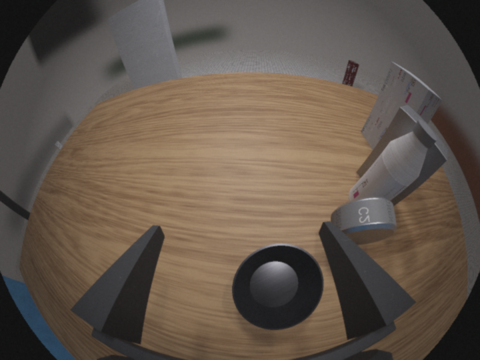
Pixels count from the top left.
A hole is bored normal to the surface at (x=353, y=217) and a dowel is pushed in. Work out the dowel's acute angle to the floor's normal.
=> ~53°
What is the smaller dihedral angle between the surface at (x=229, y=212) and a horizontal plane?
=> ~0°
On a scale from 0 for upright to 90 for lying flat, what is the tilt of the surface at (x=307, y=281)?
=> ~24°
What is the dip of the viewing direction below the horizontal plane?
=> ~58°
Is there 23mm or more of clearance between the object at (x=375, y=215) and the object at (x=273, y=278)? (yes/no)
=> yes
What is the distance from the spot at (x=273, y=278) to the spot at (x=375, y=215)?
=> ~129mm
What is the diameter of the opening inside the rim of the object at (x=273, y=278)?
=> ~86mm
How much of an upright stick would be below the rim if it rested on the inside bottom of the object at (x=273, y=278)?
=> ~36mm
